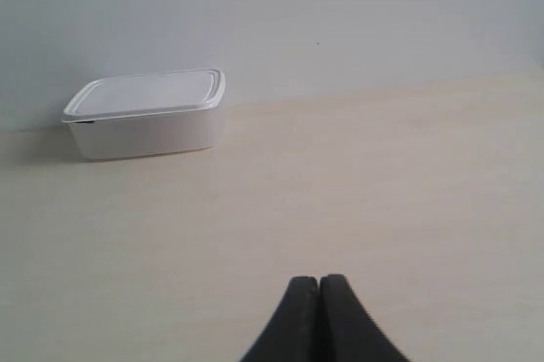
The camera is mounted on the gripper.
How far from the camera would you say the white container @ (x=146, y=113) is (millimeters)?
Somewhere near 558 mm.

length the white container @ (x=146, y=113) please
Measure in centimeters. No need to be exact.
18 cm, roughly.

